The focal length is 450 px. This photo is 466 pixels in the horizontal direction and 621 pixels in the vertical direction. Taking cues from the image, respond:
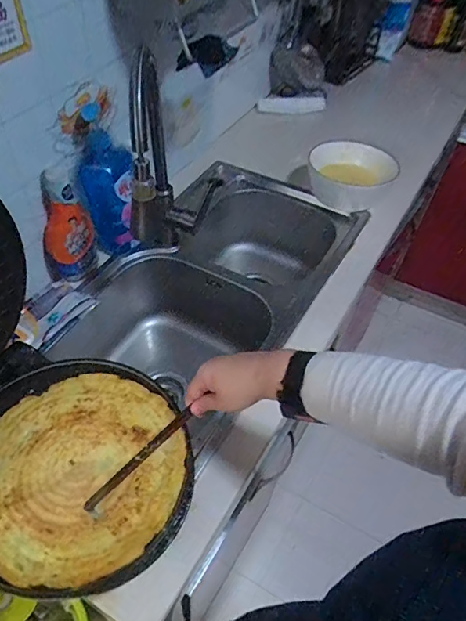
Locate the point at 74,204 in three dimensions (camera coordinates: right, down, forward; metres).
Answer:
(-0.270, -0.177, 0.777)

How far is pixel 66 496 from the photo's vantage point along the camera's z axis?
529 mm

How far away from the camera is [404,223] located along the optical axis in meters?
1.86

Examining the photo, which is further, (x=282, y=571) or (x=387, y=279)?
(x=387, y=279)

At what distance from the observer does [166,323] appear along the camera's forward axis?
3.390 ft

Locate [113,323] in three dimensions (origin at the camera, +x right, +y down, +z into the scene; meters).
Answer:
(-0.271, 0.030, 1.014)

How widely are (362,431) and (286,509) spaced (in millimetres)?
1053

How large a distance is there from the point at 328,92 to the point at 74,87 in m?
1.06

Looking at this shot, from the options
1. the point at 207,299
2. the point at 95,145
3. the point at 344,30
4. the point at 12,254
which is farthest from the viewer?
the point at 344,30

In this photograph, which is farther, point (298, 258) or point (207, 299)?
point (298, 258)

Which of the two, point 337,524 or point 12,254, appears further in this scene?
point 337,524

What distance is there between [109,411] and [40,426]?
0.318 ft

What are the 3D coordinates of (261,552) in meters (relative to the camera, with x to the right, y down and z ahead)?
(0.087, 0.721, 1.286)

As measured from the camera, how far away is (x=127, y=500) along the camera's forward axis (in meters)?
0.54

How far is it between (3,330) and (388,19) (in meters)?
1.35

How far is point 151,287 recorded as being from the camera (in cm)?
97.9

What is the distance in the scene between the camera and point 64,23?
0.69 m

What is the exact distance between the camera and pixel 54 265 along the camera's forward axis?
81.7 cm

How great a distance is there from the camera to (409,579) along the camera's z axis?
27.5 centimetres

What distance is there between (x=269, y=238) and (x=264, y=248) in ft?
0.10

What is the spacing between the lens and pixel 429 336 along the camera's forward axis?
2089 mm

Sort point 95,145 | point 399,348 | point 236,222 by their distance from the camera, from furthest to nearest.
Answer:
point 399,348 → point 236,222 → point 95,145

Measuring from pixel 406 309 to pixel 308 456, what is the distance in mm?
989
